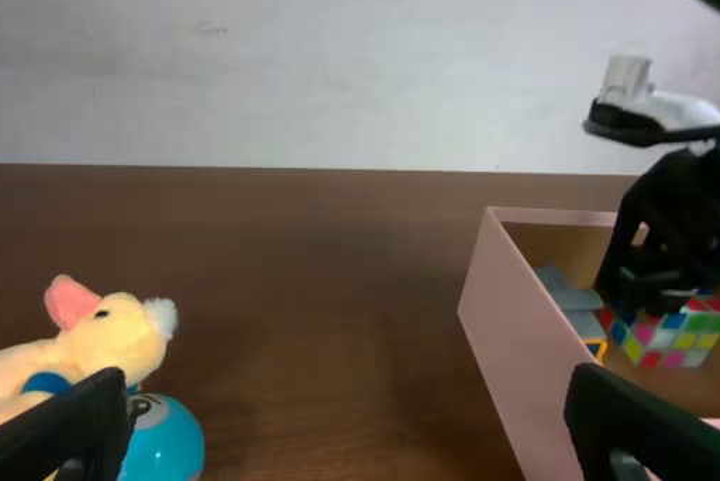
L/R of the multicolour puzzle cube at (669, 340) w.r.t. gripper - right
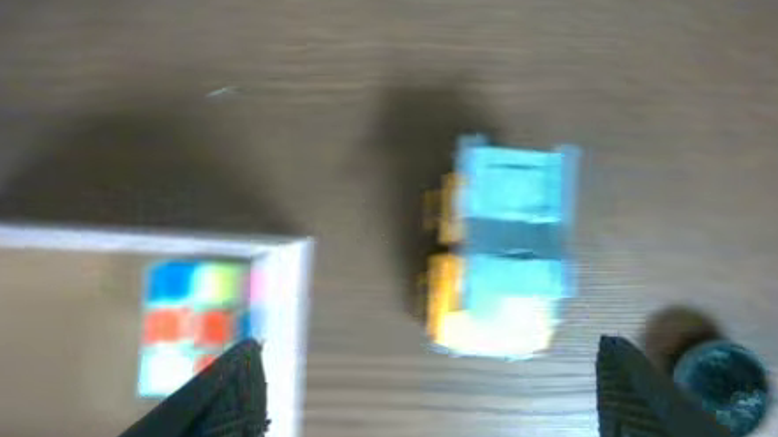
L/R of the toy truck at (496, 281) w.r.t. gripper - right
